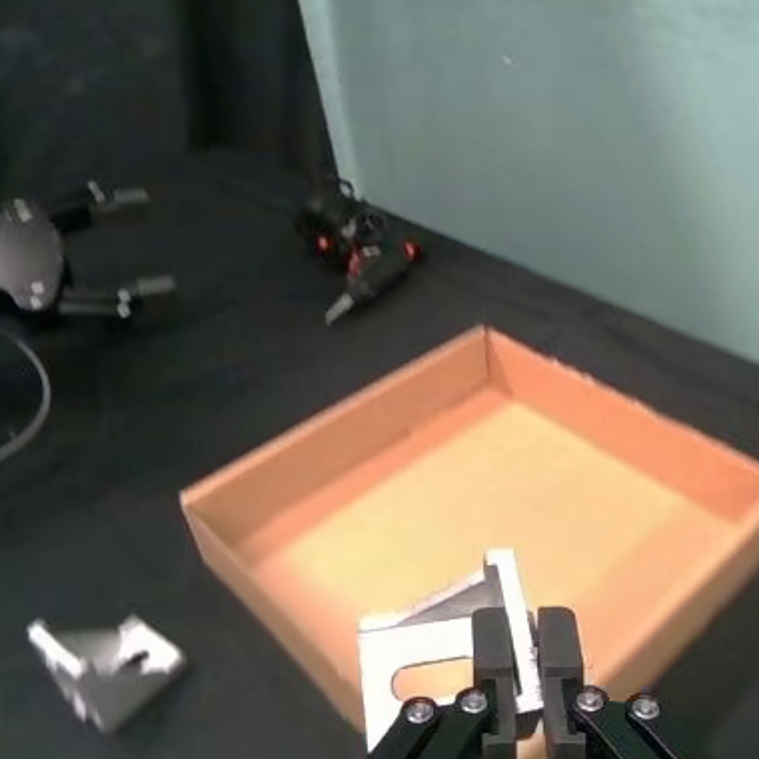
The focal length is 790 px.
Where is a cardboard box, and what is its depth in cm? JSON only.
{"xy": [486, 444], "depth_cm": 44.4}
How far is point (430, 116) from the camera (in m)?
1.047
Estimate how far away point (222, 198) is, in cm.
76.7
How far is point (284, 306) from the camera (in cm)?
58.7
